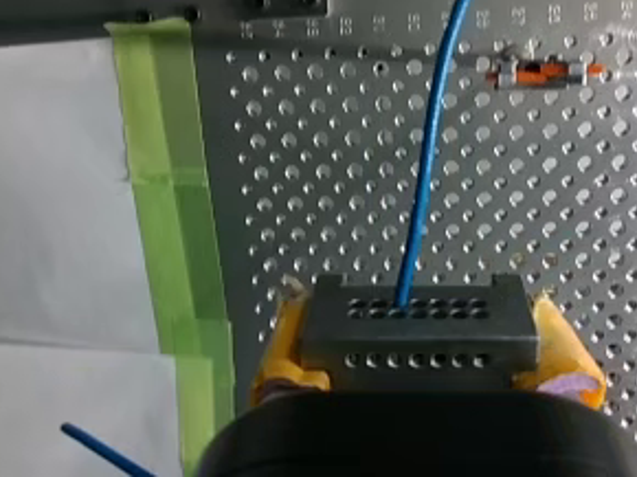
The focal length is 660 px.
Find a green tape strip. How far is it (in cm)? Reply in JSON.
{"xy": [152, 53], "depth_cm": 40.3}
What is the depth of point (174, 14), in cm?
39.5
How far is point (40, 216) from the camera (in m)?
0.44
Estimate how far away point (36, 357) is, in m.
0.47
